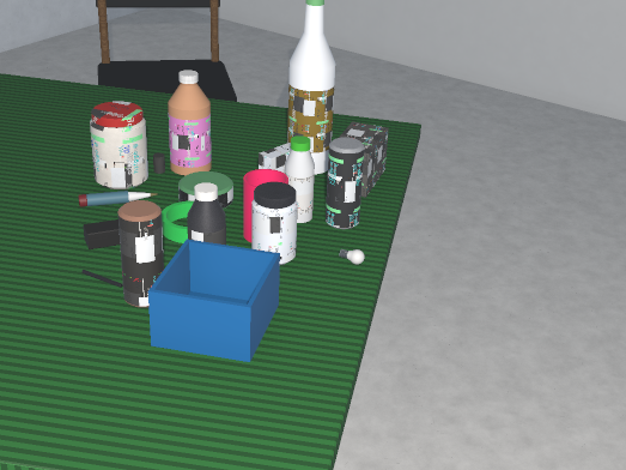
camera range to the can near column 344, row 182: 4.7ft
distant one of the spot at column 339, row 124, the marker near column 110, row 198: the spot at column 339, row 124
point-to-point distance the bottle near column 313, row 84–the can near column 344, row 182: 0.7ft
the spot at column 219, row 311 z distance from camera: 3.7ft
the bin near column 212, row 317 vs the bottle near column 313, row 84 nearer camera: the bin
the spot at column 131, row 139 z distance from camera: 5.0ft
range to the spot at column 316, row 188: 5.2ft
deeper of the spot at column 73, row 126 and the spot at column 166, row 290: the spot at column 73, row 126
